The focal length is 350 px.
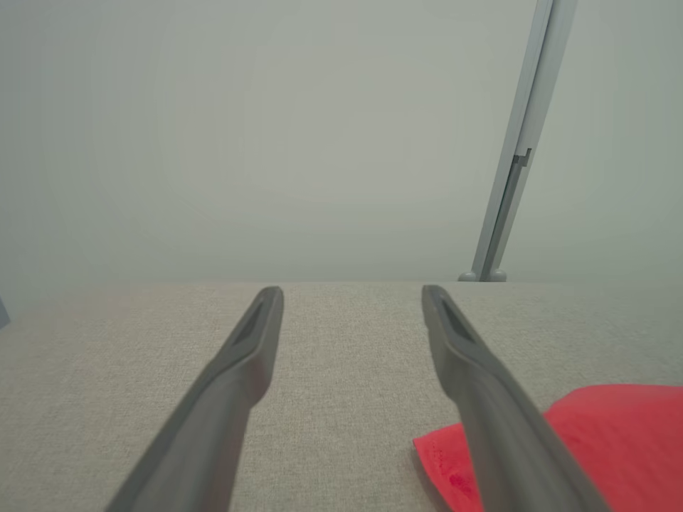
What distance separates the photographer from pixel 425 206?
68.6 centimetres

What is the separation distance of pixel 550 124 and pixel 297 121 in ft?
1.538

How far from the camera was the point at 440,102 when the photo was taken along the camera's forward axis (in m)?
0.606

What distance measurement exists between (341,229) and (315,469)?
0.518 metres

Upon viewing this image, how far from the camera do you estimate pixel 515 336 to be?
326 millimetres

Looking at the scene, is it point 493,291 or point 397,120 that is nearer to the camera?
point 493,291

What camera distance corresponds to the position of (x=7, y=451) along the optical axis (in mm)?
207

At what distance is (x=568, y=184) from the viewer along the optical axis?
0.698 meters

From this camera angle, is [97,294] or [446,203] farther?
[446,203]

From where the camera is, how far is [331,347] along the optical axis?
30.4cm

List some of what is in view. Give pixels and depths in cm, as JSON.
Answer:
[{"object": "grey upright post", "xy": [514, 163], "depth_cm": 67.8}]

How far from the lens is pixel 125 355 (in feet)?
0.959

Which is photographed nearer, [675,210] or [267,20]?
[267,20]

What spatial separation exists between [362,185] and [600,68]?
1.565 ft

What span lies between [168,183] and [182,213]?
57mm

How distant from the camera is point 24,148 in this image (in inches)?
22.17

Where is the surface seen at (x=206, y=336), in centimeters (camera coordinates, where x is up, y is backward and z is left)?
(-7.2, -31.6, 12.1)

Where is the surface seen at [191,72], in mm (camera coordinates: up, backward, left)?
(281, -549, 229)
